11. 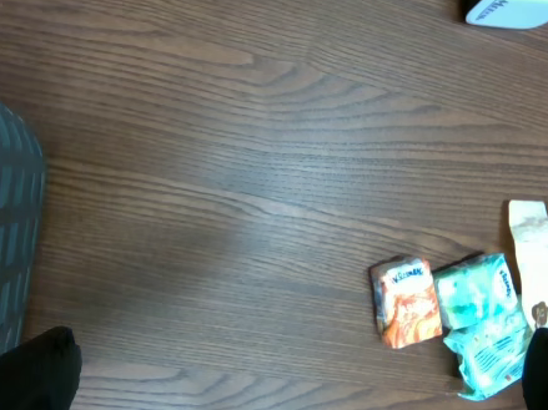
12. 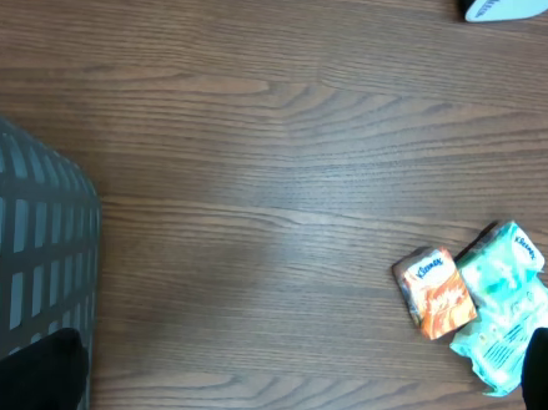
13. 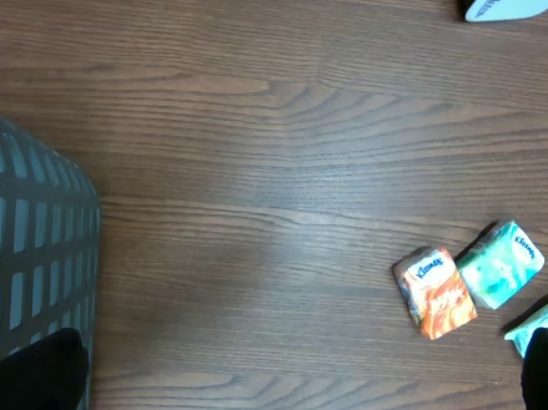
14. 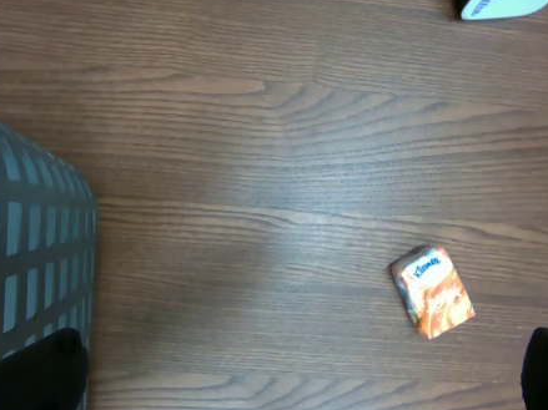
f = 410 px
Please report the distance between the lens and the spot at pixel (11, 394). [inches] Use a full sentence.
The range from the camera to the spot at pixel (11, 394) is 2.7 inches.

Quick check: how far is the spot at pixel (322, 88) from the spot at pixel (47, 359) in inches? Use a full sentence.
The distance of the spot at pixel (322, 88) from the spot at pixel (47, 359) is about 14.3 inches.

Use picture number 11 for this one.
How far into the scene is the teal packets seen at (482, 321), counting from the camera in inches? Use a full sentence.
The distance between the camera and the teal packets seen at (482, 321) comes out to 14.7 inches.

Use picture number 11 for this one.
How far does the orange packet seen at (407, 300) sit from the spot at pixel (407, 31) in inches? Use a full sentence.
Measured point to point, the spot at pixel (407, 31) and the orange packet seen at (407, 300) are 10.0 inches apart.

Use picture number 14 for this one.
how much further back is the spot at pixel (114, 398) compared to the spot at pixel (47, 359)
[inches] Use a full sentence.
The spot at pixel (114, 398) sits deeper in the scene than the spot at pixel (47, 359), by 12.0 inches.

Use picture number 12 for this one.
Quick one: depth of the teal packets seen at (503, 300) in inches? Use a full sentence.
Judging by eye, the teal packets seen at (503, 300) are 14.9 inches from the camera.

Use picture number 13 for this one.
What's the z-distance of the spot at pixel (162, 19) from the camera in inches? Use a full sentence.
The distance between the camera and the spot at pixel (162, 19) comes out to 15.4 inches.

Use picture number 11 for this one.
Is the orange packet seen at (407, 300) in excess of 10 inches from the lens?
Yes

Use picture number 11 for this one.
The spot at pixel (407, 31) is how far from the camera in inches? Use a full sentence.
The depth of the spot at pixel (407, 31) is 15.2 inches.

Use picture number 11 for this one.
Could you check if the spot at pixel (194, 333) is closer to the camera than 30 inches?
Yes

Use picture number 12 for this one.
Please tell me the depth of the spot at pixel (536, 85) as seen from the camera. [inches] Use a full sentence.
Measured from the camera, the spot at pixel (536, 85) is 16.3 inches away.

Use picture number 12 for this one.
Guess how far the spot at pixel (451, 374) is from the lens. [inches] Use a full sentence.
Relative to the camera, the spot at pixel (451, 374) sits at a depth of 15.8 inches.

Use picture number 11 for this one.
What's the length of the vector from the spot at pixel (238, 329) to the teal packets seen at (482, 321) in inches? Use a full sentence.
From the spot at pixel (238, 329) to the teal packets seen at (482, 321) it is 9.0 inches.

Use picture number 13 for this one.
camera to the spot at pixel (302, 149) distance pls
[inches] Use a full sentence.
In camera coordinates, the spot at pixel (302, 149) has a depth of 15.6 inches.

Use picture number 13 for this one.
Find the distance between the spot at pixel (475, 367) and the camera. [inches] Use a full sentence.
The z-distance from the camera to the spot at pixel (475, 367) is 15.9 inches.

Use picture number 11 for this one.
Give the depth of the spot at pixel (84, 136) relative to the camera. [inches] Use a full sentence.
The distance from the camera to the spot at pixel (84, 136) is 13.3 inches.

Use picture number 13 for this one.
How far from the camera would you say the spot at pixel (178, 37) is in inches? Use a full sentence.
The range from the camera to the spot at pixel (178, 37) is 15.4 inches.

